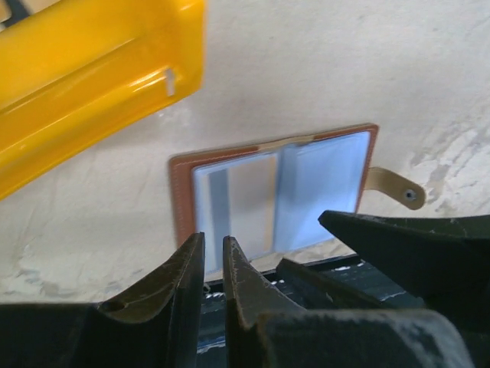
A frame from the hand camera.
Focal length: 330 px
<question>In gripper-forward terms, how far away is the orange plastic compartment tray at <24, 92> from the tips?</question>
<answer>around 4.9 cm</answer>
<question>so is the orange plastic compartment tray at <24, 92> left of the tool tip or what
True or false?</question>
<answer>true</answer>
